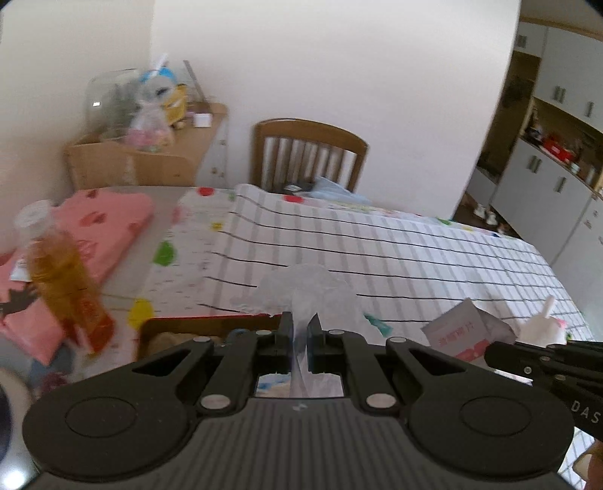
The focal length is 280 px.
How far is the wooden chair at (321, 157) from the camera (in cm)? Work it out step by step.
Physical span ~ 46.0 cm
Endpoints: (251, 153), (365, 161)
Apparent span = sqrt((365 - 251)**2 + (161 - 153)**2) = 114 px
Depth = focal length * physical span / apparent span = 280 * 46.0 / 114 = 113.0 cm
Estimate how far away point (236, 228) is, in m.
0.47
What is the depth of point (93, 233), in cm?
39.1
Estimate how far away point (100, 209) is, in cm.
43.0
